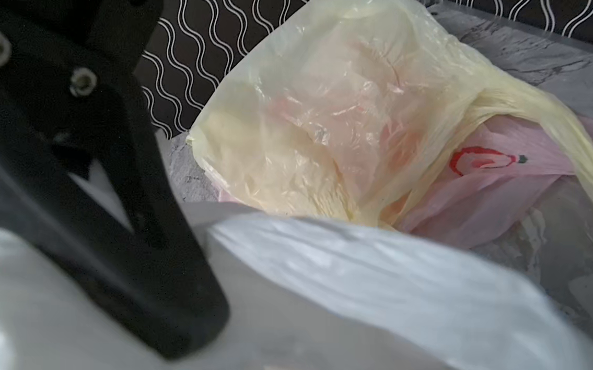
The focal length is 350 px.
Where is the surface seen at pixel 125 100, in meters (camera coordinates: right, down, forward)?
(-0.044, -0.020, 0.083)

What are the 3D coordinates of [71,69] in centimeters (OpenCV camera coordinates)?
(-5.0, -2.4, 7.0)

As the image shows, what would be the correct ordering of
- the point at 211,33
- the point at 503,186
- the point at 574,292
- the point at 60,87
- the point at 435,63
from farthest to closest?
the point at 211,33
the point at 435,63
the point at 503,186
the point at 574,292
the point at 60,87

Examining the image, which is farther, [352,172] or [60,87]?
[352,172]

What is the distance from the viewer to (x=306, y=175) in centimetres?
38.8

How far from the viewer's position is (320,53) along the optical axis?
0.482m

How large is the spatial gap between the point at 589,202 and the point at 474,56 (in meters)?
0.165

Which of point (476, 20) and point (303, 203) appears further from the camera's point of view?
point (476, 20)

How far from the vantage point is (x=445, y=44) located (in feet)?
1.444

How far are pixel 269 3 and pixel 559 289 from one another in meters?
0.537

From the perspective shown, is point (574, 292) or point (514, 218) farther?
point (514, 218)

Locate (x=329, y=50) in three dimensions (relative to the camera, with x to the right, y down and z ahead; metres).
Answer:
(0.035, -0.159, 0.475)

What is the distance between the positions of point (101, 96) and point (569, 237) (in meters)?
0.384

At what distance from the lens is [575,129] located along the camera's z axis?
362 mm

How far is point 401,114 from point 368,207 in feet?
0.349

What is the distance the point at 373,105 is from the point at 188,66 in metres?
0.362

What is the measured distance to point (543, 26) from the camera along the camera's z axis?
1.953 ft

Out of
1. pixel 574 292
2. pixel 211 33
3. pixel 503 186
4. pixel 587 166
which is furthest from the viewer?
pixel 211 33

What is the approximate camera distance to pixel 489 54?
55.1 centimetres

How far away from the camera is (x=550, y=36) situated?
562mm

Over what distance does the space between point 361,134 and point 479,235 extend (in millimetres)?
139

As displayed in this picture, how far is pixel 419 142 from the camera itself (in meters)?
0.394

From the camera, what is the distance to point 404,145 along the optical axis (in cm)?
38.9
